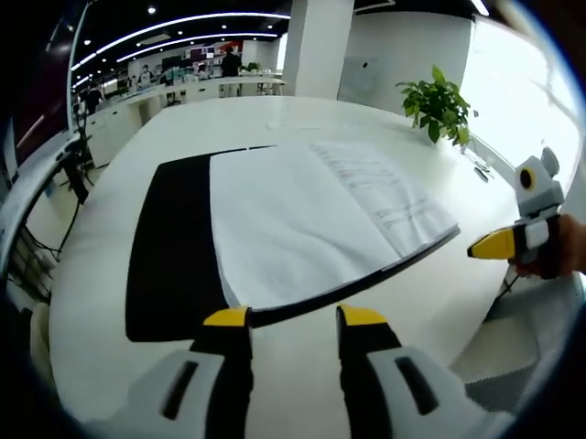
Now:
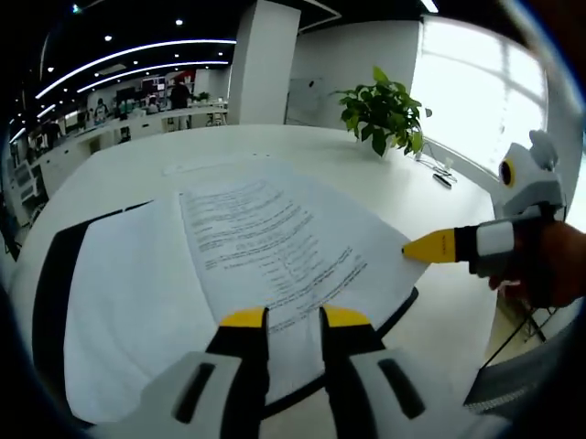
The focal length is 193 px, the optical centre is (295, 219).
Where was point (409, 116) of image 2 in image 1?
[460, 114]
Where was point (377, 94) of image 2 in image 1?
[434, 90]
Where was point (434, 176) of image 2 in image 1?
[475, 169]
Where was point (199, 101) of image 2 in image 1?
[249, 71]
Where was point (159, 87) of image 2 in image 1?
[208, 55]
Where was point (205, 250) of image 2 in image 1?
[344, 179]
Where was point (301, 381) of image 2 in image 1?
[414, 250]
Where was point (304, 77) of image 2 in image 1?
[357, 57]
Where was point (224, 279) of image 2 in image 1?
[363, 195]
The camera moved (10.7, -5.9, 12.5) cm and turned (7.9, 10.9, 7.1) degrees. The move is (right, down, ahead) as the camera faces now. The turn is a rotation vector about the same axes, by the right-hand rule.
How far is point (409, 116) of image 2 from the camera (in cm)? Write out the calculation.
Same point in image 1: (460, 114)
Lens distortion: too large to triangulate
Estimated depth ~ 57.0 cm
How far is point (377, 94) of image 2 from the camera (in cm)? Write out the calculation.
Same point in image 1: (434, 90)
Lens distortion: too large to triangulate
Estimated depth ~ 58.5 cm
